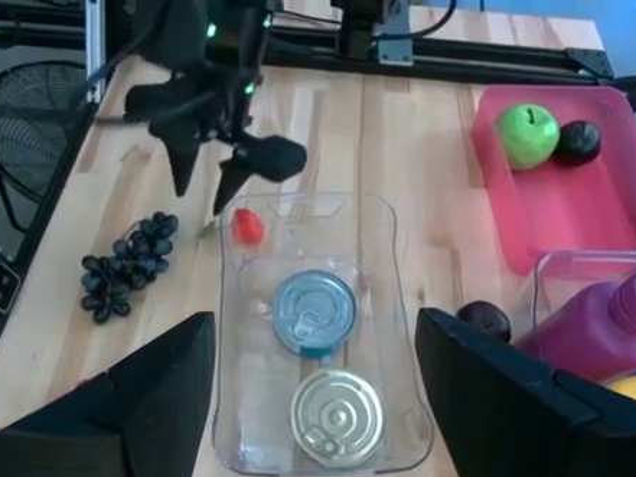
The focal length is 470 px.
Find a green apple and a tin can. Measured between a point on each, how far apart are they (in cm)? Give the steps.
Green apple: at (525, 124), depth ≈ 56.4 cm
Tin can: at (336, 404), depth ≈ 42.0 cm
Gap across the image ≈ 38.2 cm
Depth gap = 56.4 − 42.0 = 14.4 cm
Total distance = √(gap across the image² + depth gap²) = √(38.2² + 14.4²) = 40.8 cm
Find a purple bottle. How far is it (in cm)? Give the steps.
Position in the image: (606, 336)
Opposite edges: (595, 284), (625, 374)
Size in pixels = √((625 − 595)² + (374 − 284)²) = 95 px
Real size ≈ 7.2 cm
Distance from the camera = focal length × real size ÷ size in pixels = 470 × 7.2 ÷ 95 = 35.6 cm
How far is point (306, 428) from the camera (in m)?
0.411
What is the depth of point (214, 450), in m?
0.441
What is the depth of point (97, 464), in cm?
5.2
